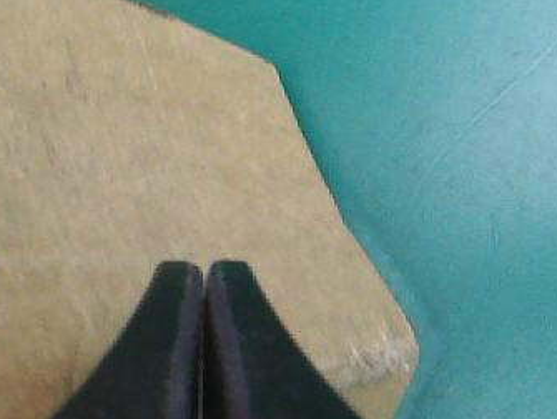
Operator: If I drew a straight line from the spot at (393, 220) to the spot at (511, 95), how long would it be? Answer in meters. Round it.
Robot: 0.05 metres
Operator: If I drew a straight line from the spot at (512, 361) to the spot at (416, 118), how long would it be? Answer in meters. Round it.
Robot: 0.08 metres
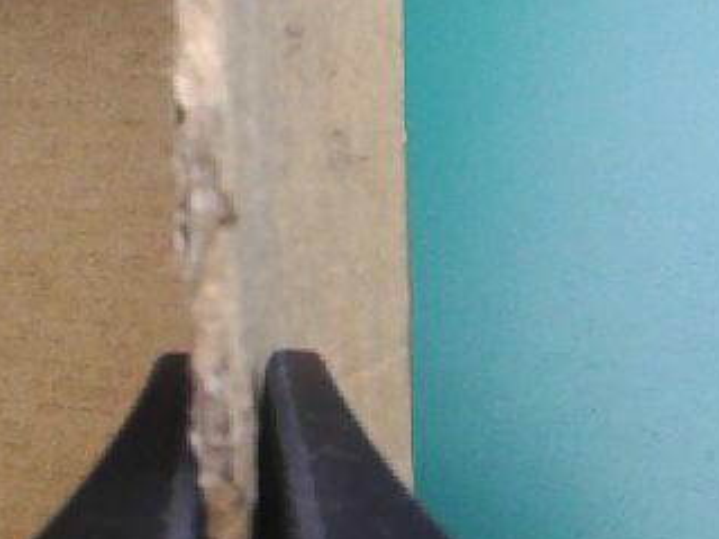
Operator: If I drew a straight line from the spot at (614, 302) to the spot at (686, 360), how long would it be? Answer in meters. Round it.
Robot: 0.03 metres
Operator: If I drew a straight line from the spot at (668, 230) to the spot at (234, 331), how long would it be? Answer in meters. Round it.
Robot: 0.34 metres
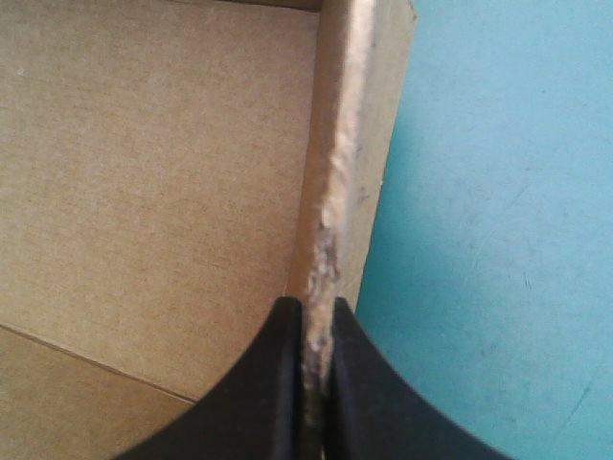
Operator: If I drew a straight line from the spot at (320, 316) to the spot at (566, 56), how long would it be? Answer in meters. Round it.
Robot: 0.21 metres
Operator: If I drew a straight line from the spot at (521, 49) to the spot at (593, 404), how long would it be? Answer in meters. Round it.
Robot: 0.17 metres
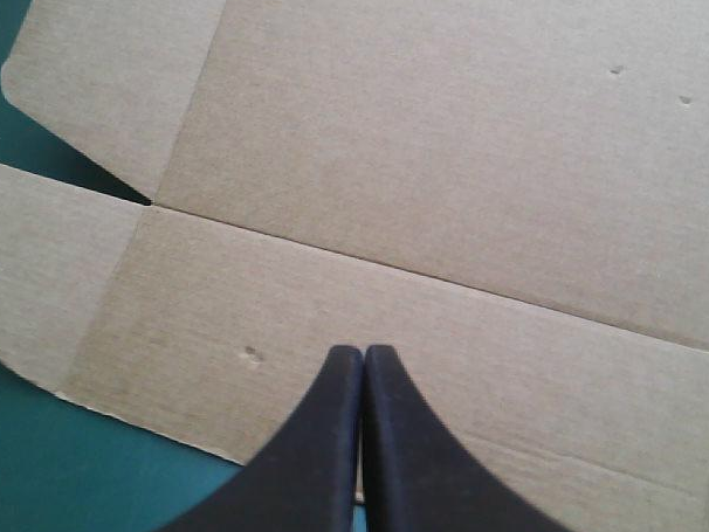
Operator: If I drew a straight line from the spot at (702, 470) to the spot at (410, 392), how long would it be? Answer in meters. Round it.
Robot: 0.19 metres
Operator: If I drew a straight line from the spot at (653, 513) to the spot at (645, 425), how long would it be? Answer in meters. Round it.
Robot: 0.03 metres
